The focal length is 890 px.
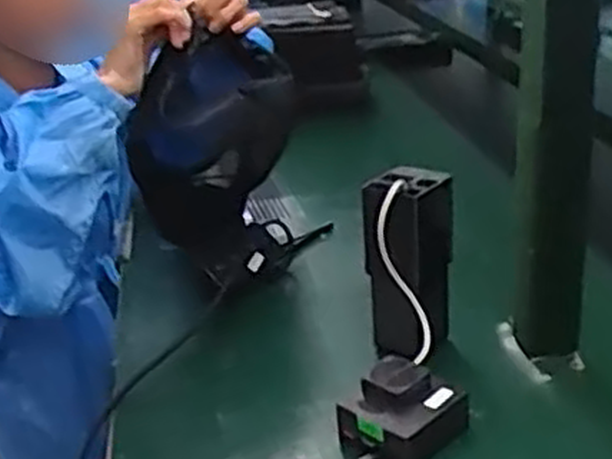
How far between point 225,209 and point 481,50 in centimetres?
109.5

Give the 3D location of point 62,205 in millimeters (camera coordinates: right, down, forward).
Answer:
(-201, -20, 741)

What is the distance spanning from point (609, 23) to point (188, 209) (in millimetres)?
1395

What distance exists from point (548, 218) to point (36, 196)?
40.8 centimetres

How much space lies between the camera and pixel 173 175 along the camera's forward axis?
85.3cm

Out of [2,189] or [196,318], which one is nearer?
[2,189]

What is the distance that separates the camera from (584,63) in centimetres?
62.5

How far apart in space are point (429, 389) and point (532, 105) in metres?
0.228

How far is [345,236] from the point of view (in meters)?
1.002

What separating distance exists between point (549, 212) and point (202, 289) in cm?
33.3

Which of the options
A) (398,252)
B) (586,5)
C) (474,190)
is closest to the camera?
(586,5)

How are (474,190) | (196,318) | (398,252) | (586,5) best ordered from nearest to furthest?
(586,5)
(398,252)
(196,318)
(474,190)

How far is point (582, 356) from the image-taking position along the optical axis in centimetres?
72.5

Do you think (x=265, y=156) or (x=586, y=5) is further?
(x=265, y=156)

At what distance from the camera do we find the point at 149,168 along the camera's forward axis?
0.849 metres

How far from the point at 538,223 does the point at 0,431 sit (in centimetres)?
67.0

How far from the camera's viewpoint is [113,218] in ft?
3.331

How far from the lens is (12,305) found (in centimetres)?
75.7

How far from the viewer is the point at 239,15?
84.2 cm

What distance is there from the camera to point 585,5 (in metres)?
0.604

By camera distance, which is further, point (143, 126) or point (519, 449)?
point (143, 126)

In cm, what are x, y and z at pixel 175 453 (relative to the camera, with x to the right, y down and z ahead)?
(-9.8, 16.9, 66.9)

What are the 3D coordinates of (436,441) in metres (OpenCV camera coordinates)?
(0.093, 0.151, 0.634)
